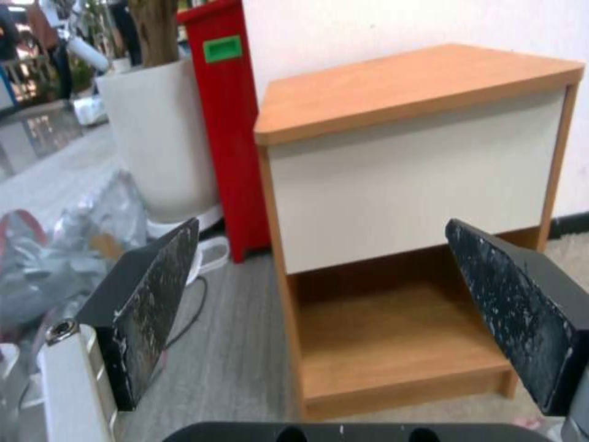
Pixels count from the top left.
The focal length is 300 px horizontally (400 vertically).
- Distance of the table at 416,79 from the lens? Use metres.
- Its depth is about 0.412 m.
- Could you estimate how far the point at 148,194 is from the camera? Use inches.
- I'd say 39.5 in.
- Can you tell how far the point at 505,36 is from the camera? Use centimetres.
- 66.4 cm.
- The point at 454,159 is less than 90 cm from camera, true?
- Yep.
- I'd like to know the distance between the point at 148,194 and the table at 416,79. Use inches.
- 35.1 in
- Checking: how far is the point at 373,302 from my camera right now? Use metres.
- Around 0.667 m.
